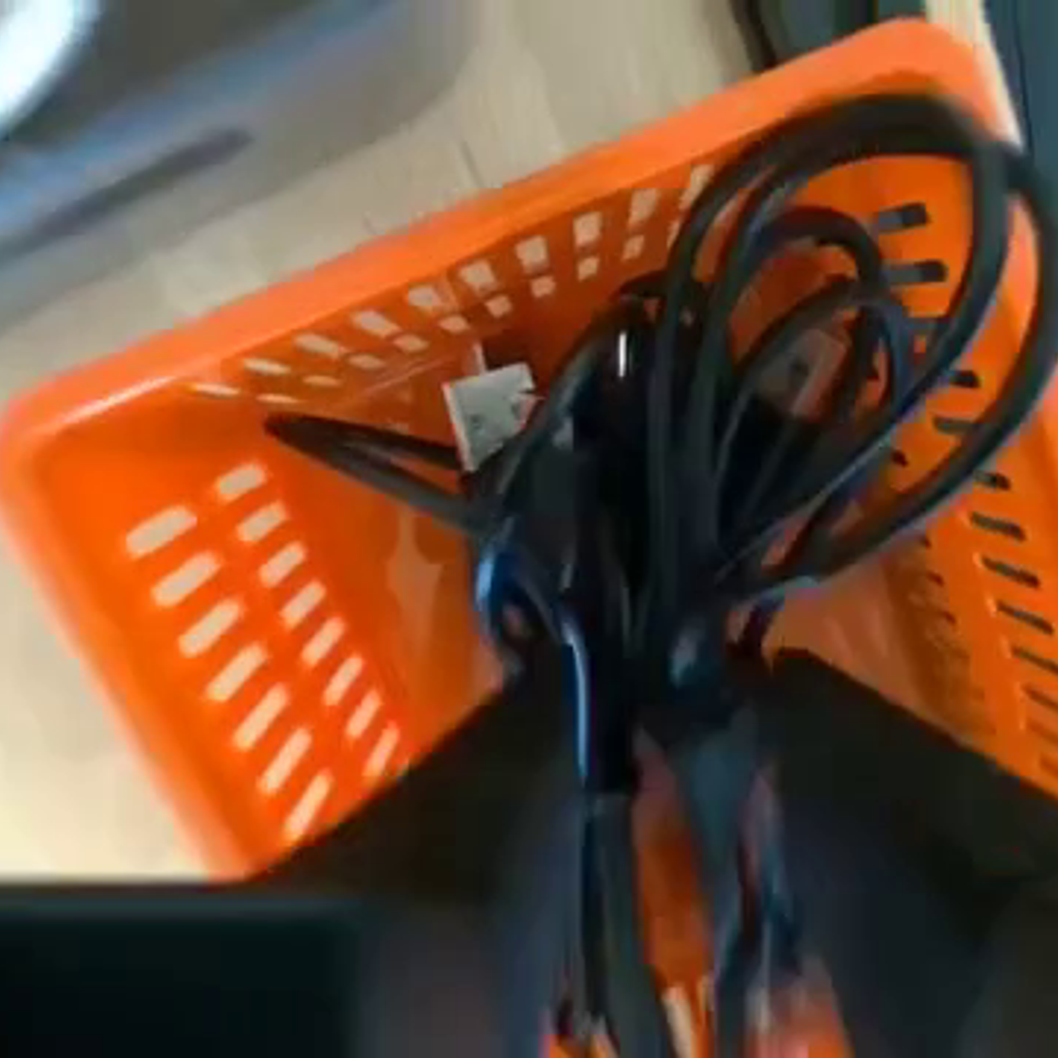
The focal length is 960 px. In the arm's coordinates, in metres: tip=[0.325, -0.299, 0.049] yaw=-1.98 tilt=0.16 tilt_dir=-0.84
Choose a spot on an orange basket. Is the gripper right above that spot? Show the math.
Orange basket: pixel (248, 559)
Going straight down, the gripper lands at: (684, 685)
Gap right in the image ~ -0.055 m
Gap up in the image ~ 0.010 m
Image right, in the arm's axes = (cos(yaw), sin(yaw)) = (cos(-1.98), sin(-1.98)) = (-0.398, -0.917)
Image up, in the arm's axes = (-sin(yaw), cos(yaw)) = (0.917, -0.398)
Move = gap right * image right + gap up * image up = -0.055 * (-0.398, -0.917) + 0.010 * (0.917, -0.398) = (0.031, 0.046) m
Goal = tip + move = (0.325, -0.299) + (0.031, 0.046) = (0.356, -0.253) m
Distance to move = sqrt(0.031**2 + 0.046**2) = 0.055 m
Lined up (within 0.02 m)? 0.055 >= 0.02, so no
